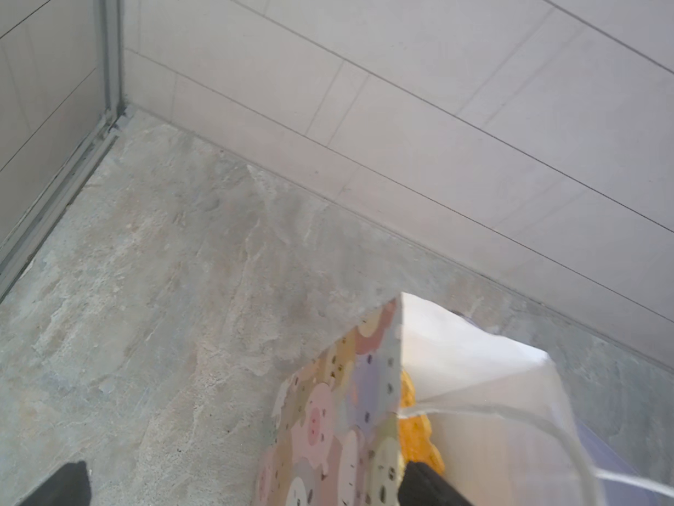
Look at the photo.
What depth does the camera see pixel (11, 423) at? Answer in a sentence.
The depth at pixel (11, 423) is 29.5 cm.

Distance of pixel (571, 319) relative to pixel (531, 96)? Answer in a sentence.
In the real scene, pixel (531, 96) and pixel (571, 319) are separated by 41.8 cm, point to point.

Between pixel (659, 258) and pixel (171, 142), what's the distance? Answer in a sentence.
From pixel (659, 258) to pixel (171, 142) it is 77.3 cm.

What's the depth to pixel (571, 319)? Answer in a sentence.
Judging by eye, pixel (571, 319) is 78.8 cm from the camera.

Quick one: depth of pixel (102, 390)? Answer in a sentence.
The distance from the camera to pixel (102, 390) is 34.8 cm.

